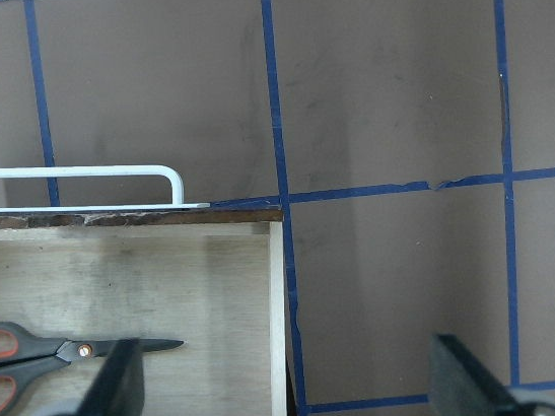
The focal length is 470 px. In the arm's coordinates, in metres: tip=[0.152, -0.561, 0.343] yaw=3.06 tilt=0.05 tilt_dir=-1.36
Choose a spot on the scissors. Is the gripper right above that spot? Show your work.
Scissors: pixel (14, 356)
Where the gripper would land: (268, 241)
Gap right in the image ≈ -0.209 m
Gap up in the image ≈ -0.098 m
Image right, in the arm's axes = (cos(yaw), sin(yaw)) = (cos(3.06), sin(3.06)) = (-0.997, 0.082)
Image up, in the arm's axes = (-sin(yaw), cos(yaw)) = (-0.082, -0.997)
Move = gap right · image right + gap up · image up = -0.209 · (-0.997, 0.082) + (-0.098) · (-0.082, -0.997) = (0.216, 0.081) m
New position = tip + move = (0.152, -0.561) + (0.216, 0.081) = (0.368, -0.480) m
Distance to move = √(0.216² + 0.081²) = 0.231 m
Lined up (within 0.02 m)? 0.231 ≥ 0.02, so no
